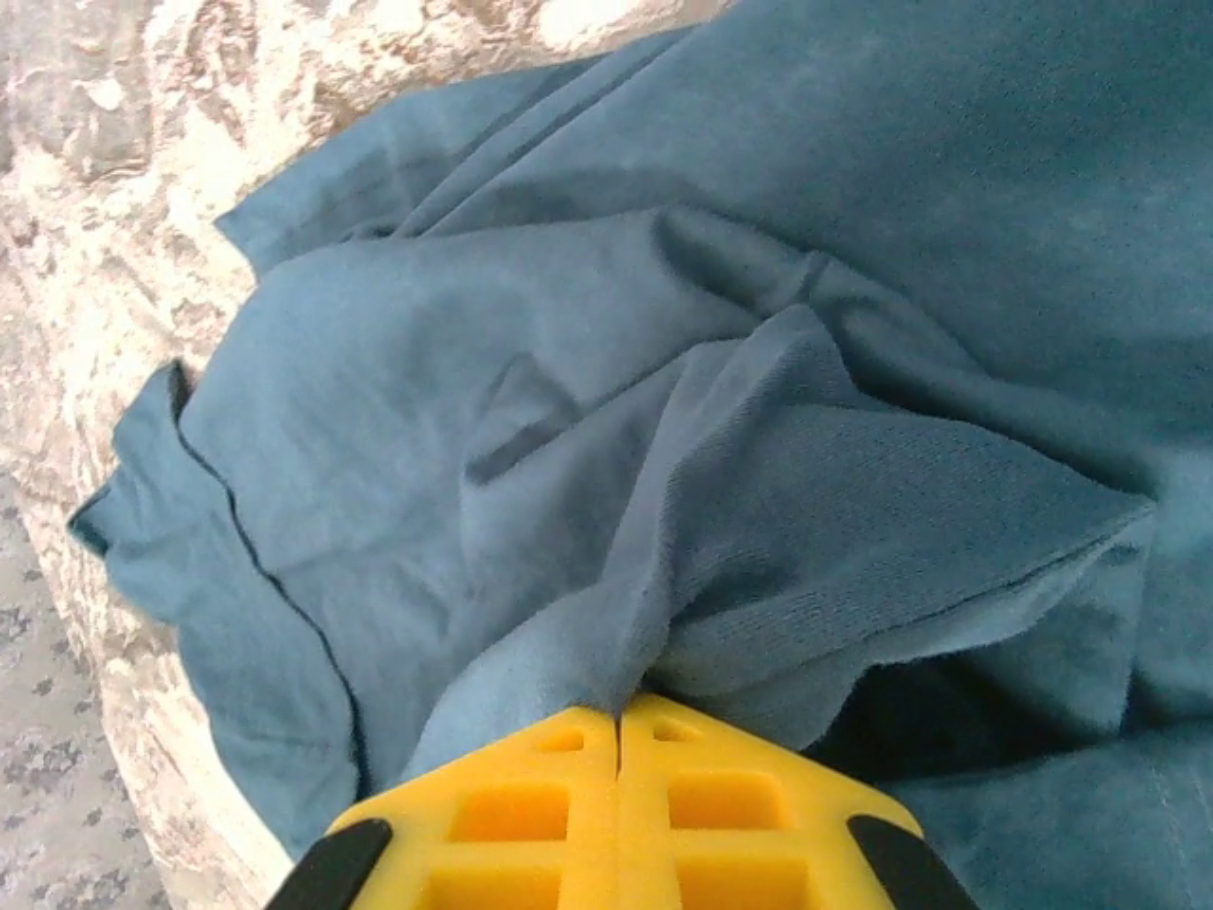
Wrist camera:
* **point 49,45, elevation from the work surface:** 0.0 cm.
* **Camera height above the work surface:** 16.2 cm.
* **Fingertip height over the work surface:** 9.8 cm.
